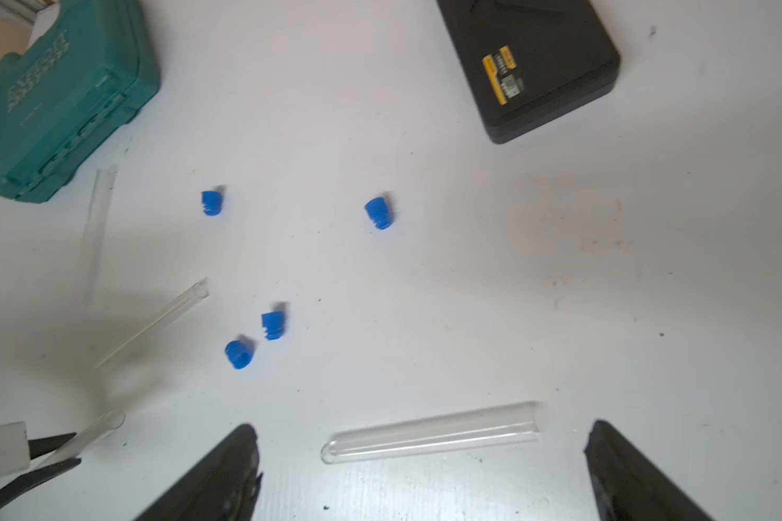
Query: sideways move needed to align with the blue stopper at x=376, y=207 in cm? Just the number. Positive means right.
Result: -3.1
Query: Along the approach axis only, how far from the fingertips to the tube at x=498, y=425 in cm? Just the number.
Result: 9.1
Query: Exercise: find the lateral displacement from the fingertips to the tube at x=498, y=425. Measure in cm. Just the number. Positive means right.
Result: 5.3
Query: How far in the gripper's pointing direction does the blue stopper at x=376, y=207 lie beyond the fingertips in cm? Just the number.
Result: 19.5
